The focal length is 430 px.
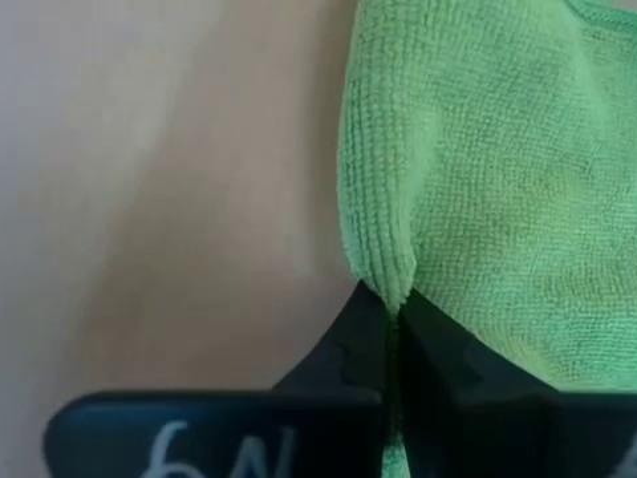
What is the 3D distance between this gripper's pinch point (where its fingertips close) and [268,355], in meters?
0.029

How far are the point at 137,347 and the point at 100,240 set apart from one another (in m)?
0.023

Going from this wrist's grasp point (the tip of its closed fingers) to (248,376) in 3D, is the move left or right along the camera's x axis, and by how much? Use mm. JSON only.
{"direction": "left", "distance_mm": 31}

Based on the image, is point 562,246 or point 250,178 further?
point 562,246

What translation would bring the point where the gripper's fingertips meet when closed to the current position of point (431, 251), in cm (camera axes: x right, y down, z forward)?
(1.5, -1.5, 0.8)

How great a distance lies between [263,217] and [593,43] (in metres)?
0.123

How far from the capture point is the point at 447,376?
62mm

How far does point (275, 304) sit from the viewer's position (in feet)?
0.329

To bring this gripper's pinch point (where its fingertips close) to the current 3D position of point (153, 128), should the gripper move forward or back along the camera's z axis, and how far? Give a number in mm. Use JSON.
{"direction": "back", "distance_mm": 19}

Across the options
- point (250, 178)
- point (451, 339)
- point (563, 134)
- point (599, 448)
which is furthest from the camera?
point (563, 134)

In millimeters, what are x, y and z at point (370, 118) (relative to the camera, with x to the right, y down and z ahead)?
(13, -29, 104)

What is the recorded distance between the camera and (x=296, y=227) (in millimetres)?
102

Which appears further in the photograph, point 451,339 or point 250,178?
point 250,178

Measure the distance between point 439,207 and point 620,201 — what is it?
72 millimetres

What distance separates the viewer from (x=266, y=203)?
3.88 inches

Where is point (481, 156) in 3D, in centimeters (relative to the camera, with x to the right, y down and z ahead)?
(4.6, -2.4, 12.1)

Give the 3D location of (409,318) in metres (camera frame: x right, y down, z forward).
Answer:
(0.018, 0.015, 0.084)

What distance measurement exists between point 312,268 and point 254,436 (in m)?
0.068

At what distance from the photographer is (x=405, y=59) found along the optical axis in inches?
4.26

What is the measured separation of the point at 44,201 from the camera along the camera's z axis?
0.273 ft

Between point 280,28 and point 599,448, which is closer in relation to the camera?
point 599,448

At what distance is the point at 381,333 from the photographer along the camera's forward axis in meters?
0.077

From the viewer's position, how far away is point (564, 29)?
12.7 cm

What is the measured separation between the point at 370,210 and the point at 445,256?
29 millimetres

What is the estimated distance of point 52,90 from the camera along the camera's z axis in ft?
0.272

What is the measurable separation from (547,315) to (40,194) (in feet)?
0.439

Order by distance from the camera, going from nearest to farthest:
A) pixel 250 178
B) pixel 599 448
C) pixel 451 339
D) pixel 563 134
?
pixel 599 448, pixel 451 339, pixel 250 178, pixel 563 134
